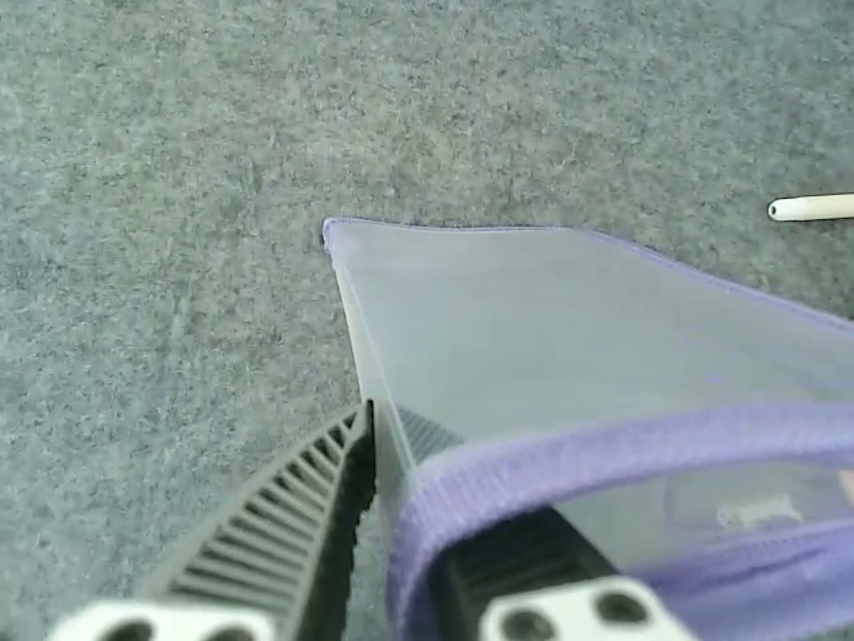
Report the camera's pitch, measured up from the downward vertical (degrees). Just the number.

16

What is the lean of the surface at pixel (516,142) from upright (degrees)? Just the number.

90

